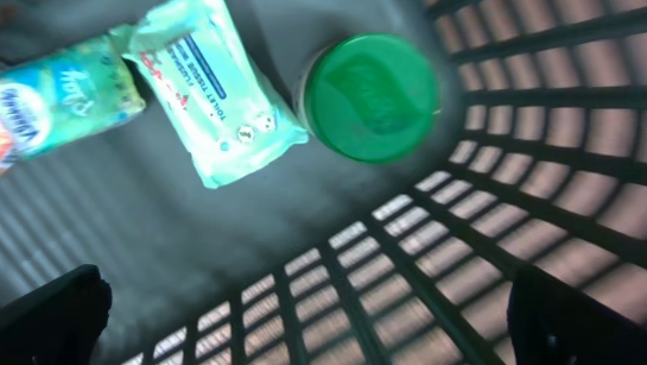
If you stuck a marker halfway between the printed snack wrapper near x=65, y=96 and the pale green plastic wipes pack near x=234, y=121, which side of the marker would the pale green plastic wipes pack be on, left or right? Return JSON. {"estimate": "right"}
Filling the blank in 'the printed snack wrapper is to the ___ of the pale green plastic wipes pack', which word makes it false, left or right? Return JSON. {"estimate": "right"}
